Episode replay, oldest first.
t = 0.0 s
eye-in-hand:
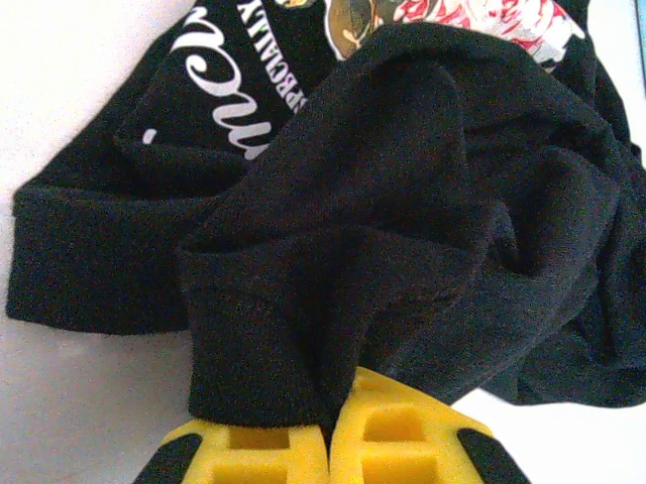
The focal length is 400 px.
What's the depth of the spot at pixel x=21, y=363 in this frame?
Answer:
The scene depth at the spot at pixel x=21, y=363 is 10.1 centimeters.
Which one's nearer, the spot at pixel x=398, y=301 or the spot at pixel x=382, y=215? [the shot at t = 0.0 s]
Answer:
When the spot at pixel x=398, y=301 and the spot at pixel x=382, y=215 are compared by distance to the camera, the closer is the spot at pixel x=398, y=301.
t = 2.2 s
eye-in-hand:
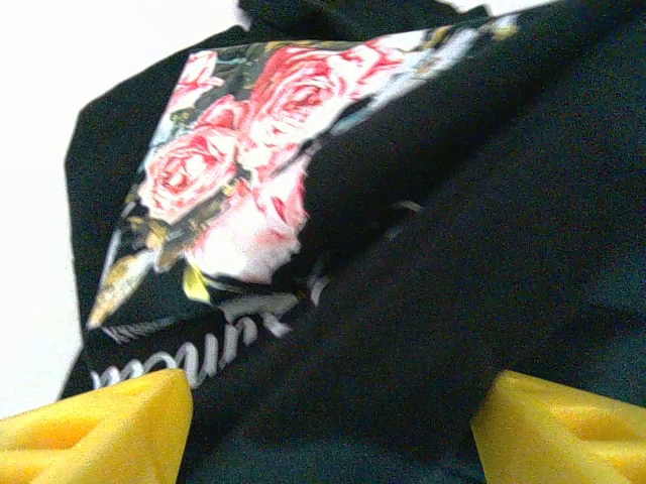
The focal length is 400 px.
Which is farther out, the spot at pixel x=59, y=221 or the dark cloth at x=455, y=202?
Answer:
Out of the spot at pixel x=59, y=221 and the dark cloth at x=455, y=202, the one further from the camera is the spot at pixel x=59, y=221.
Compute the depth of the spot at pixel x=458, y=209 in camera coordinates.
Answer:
The camera is separated from the spot at pixel x=458, y=209 by 8.7 centimeters.
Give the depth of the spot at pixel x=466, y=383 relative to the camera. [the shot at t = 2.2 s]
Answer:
The spot at pixel x=466, y=383 appears at a camera distance of 8.1 centimeters.
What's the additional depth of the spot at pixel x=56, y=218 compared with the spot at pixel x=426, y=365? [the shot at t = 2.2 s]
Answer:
The offset in depth of the spot at pixel x=56, y=218 relative to the spot at pixel x=426, y=365 is 14.2 centimeters.
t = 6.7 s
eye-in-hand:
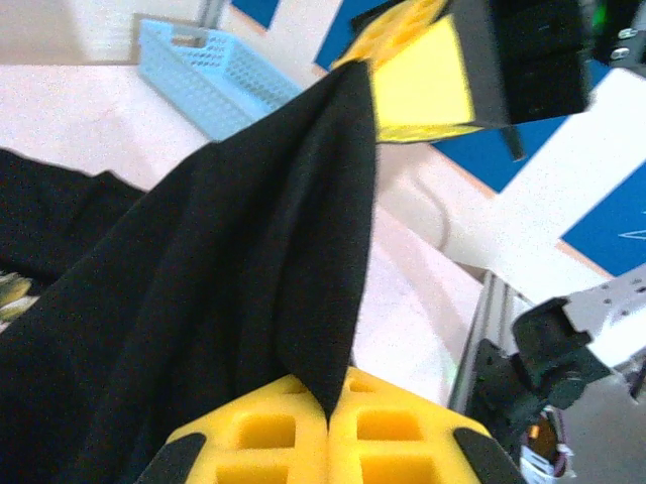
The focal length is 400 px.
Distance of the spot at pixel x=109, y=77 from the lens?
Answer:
The spot at pixel x=109, y=77 appears at a camera distance of 61.4 centimeters.
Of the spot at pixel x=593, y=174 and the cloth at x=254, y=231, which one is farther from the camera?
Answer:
Comparing how far the cloth at x=254, y=231 and the spot at pixel x=593, y=174 are from the camera, the farther is the spot at pixel x=593, y=174.
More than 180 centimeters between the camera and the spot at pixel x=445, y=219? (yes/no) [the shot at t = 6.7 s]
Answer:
no
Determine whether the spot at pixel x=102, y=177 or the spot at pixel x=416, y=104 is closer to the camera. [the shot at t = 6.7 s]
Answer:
Of the spot at pixel x=102, y=177 and the spot at pixel x=416, y=104, the shallower in depth is the spot at pixel x=416, y=104.
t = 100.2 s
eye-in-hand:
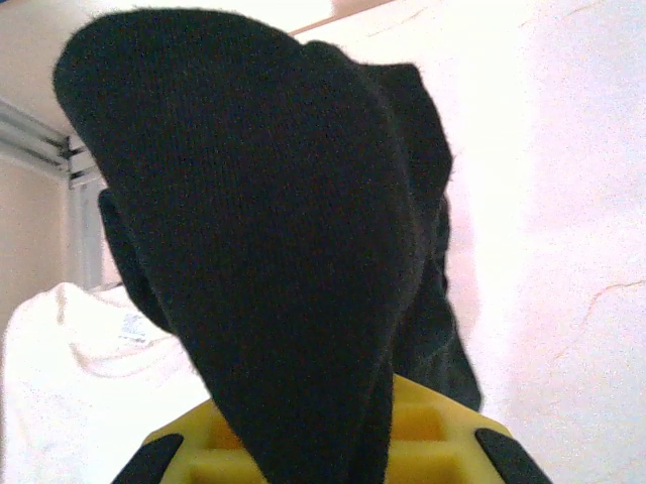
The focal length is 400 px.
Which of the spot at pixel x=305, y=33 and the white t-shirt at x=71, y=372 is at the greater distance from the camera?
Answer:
Of the spot at pixel x=305, y=33 and the white t-shirt at x=71, y=372, the more remote from the camera is the spot at pixel x=305, y=33.
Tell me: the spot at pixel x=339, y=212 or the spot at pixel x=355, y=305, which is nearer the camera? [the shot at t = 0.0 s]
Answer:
Checking the spot at pixel x=339, y=212 against the spot at pixel x=355, y=305, the one with less depth is the spot at pixel x=355, y=305.
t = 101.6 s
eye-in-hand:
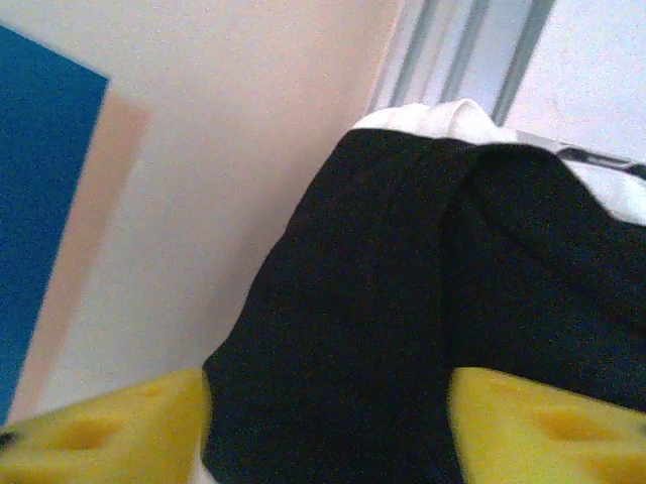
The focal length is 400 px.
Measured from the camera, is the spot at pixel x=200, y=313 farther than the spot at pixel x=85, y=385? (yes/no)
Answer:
yes
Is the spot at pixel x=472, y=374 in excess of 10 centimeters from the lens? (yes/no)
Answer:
no
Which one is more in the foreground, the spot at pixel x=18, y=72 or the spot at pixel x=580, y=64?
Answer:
Of the spot at pixel x=18, y=72 and the spot at pixel x=580, y=64, the shallower in depth is the spot at pixel x=18, y=72.
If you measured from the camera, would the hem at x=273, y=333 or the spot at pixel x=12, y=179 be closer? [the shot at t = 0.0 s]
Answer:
In the comparison between the hem at x=273, y=333 and the spot at pixel x=12, y=179, the closer to the camera is the hem at x=273, y=333.
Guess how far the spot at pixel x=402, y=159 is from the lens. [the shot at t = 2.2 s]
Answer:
The camera is separated from the spot at pixel x=402, y=159 by 10.6 centimeters.
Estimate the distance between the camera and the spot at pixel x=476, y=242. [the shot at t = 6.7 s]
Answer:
The z-distance from the camera to the spot at pixel x=476, y=242 is 73.3 centimeters.
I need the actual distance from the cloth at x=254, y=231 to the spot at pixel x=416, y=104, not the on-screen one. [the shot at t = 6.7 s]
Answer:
distance from the cloth at x=254, y=231 to the spot at pixel x=416, y=104 is roughly 6.9 centimeters
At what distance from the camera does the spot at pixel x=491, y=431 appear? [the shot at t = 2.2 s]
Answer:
Relative to the camera, the spot at pixel x=491, y=431 sits at a depth of 8.3 centimeters.
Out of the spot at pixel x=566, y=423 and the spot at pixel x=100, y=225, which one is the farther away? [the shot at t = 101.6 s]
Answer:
Seen from the camera, of the spot at pixel x=566, y=423 and the spot at pixel x=100, y=225 the further one is the spot at pixel x=100, y=225.
